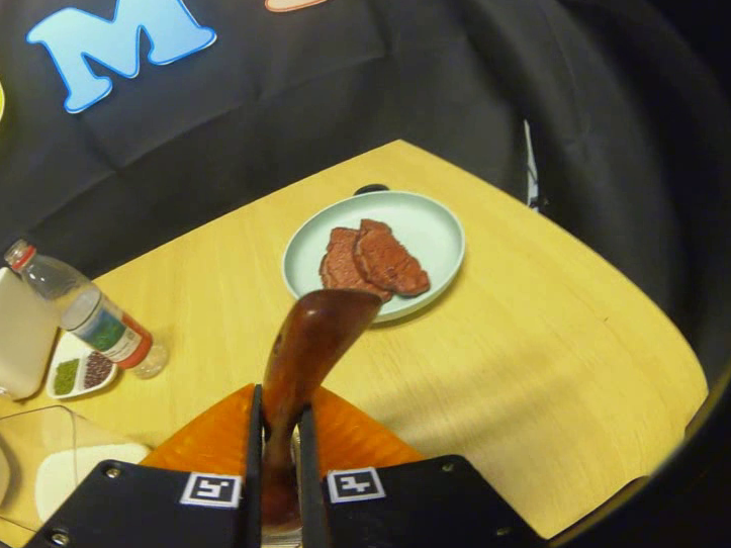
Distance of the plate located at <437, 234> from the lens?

35.6 cm

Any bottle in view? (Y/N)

Y

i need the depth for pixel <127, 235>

58.7 cm

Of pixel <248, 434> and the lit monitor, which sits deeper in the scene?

I can't see the lit monitor here.

